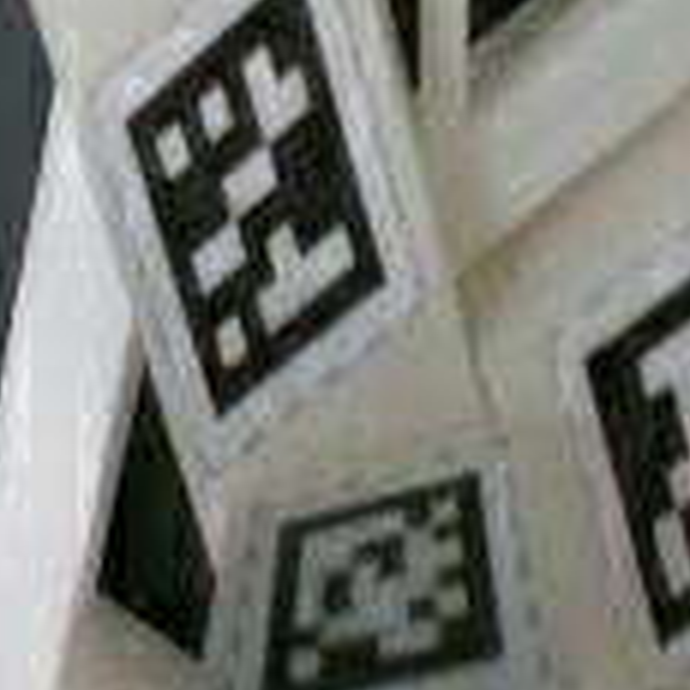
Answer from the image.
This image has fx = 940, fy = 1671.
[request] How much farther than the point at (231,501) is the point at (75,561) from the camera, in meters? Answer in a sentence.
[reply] The depth gap between the point at (231,501) and the farther point at (75,561) is 0.079 meters.
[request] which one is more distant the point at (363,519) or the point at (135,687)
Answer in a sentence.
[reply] As for the point at (363,519) and the point at (135,687), the farther away is the point at (135,687).
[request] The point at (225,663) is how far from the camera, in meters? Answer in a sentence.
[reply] Seen from the camera, the point at (225,663) lies at a depth of 0.079 meters.
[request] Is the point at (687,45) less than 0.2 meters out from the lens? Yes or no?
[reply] yes
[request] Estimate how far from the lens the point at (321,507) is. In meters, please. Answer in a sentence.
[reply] The point at (321,507) appears at a camera distance of 0.094 meters.
